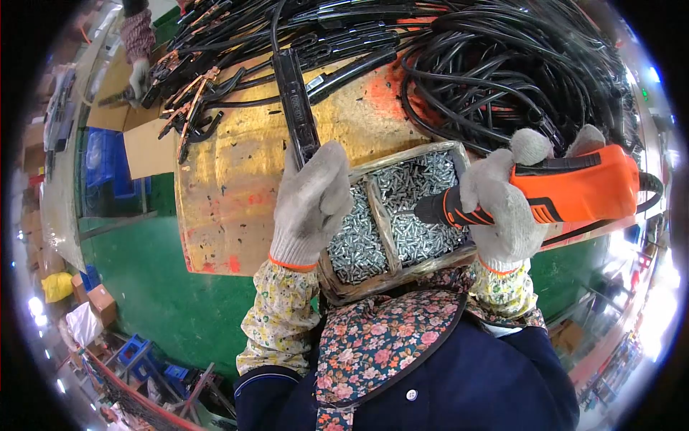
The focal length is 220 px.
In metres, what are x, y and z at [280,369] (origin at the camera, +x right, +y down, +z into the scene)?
(-0.090, 0.193, 0.225)

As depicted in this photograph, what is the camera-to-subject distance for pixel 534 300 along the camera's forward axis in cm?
22.2

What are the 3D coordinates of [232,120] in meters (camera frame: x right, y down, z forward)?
(-0.194, -0.159, 0.299)

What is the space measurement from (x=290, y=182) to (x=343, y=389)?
0.21 metres

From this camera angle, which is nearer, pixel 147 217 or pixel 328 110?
pixel 328 110

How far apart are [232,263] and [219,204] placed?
0.349ft

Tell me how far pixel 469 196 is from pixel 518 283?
14.7 cm

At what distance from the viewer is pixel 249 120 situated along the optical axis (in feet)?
0.99

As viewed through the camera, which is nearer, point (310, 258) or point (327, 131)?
point (310, 258)

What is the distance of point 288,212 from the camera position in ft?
0.70

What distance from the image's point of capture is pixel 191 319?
1118 millimetres

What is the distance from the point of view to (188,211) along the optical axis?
32.2 cm

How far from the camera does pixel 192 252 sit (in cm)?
33.4

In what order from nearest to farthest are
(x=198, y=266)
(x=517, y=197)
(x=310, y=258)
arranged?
1. (x=517, y=197)
2. (x=310, y=258)
3. (x=198, y=266)

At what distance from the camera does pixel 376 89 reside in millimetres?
297

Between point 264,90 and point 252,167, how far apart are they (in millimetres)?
126

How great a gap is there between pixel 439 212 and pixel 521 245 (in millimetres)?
93

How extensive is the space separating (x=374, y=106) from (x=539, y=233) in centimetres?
27.7

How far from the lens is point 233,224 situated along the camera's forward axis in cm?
33.1

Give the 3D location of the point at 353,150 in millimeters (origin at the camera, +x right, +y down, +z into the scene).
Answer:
(3, -100, 317)

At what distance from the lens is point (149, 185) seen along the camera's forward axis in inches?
39.78

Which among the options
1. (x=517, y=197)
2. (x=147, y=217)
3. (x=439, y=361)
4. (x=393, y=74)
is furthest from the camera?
(x=147, y=217)
